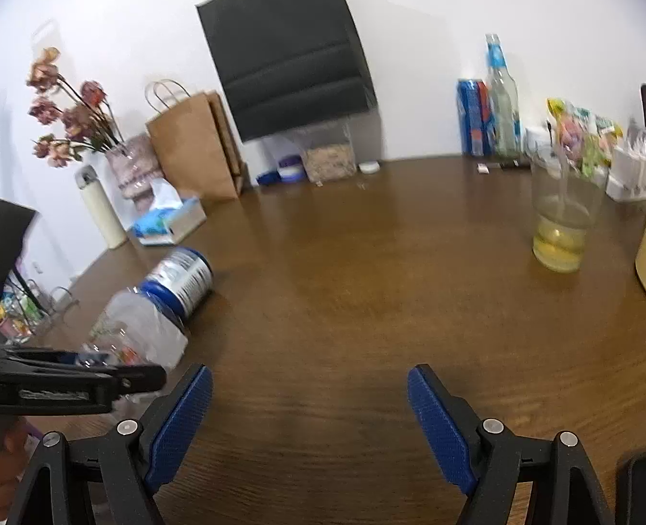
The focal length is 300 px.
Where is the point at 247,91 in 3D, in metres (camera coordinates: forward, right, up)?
(0.460, -0.132, 0.312)

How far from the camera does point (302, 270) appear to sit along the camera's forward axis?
333 millimetres

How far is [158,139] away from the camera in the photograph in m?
0.608

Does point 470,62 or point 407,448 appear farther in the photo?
point 470,62

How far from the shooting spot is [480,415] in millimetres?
151

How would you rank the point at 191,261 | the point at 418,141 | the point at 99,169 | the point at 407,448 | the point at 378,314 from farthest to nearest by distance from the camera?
1. the point at 99,169
2. the point at 418,141
3. the point at 191,261
4. the point at 378,314
5. the point at 407,448

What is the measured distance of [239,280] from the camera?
0.349m

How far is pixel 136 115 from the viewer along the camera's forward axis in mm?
609

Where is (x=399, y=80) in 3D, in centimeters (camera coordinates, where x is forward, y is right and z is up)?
(50.8, 15.8, 37.3)

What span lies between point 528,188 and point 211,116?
628 millimetres

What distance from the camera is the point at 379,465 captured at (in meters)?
0.143

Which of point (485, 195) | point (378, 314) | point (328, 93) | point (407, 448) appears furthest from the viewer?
point (328, 93)

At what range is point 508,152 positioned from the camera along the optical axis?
0.483 meters

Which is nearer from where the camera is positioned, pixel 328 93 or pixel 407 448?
pixel 407 448

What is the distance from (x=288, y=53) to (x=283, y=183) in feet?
0.958

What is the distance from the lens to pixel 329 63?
1.308 feet

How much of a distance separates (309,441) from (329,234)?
270 millimetres

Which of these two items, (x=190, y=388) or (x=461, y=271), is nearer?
(x=190, y=388)

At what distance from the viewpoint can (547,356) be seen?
166mm

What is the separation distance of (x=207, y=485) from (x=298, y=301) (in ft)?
0.622

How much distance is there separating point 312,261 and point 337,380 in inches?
6.51

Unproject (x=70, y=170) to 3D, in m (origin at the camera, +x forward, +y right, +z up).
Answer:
(0.730, -0.889, 0.355)

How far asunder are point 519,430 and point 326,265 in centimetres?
25.4
